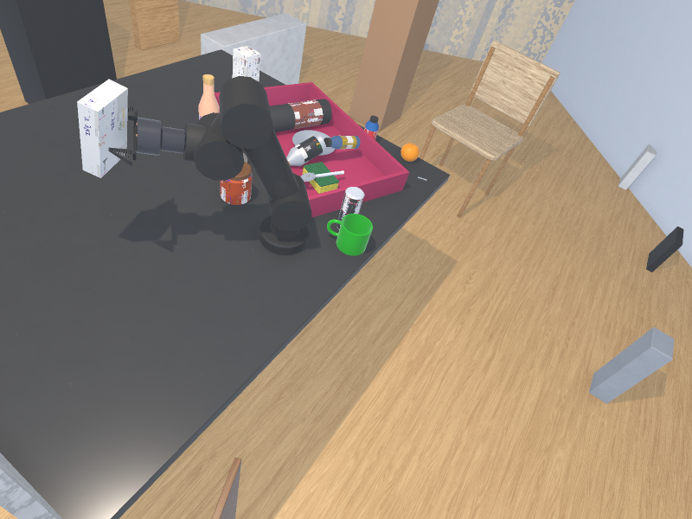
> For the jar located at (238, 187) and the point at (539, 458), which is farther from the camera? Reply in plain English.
The point at (539, 458) is further away.
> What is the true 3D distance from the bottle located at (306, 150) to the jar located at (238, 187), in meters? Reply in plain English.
Best guess: 0.29 m.
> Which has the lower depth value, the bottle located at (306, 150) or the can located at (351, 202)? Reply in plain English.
the can
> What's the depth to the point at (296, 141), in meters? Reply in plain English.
Its depth is about 1.49 m.
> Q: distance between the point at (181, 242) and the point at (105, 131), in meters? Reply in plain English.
That's roughly 0.35 m.
